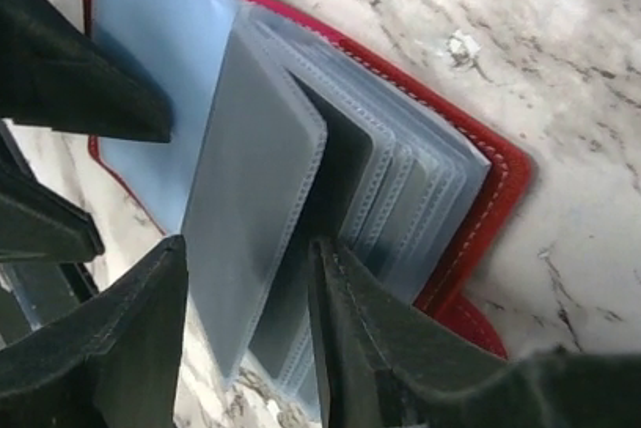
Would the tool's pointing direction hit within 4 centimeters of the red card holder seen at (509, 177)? No
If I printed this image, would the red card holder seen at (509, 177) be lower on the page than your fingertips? No
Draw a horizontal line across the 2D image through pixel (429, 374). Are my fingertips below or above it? Above
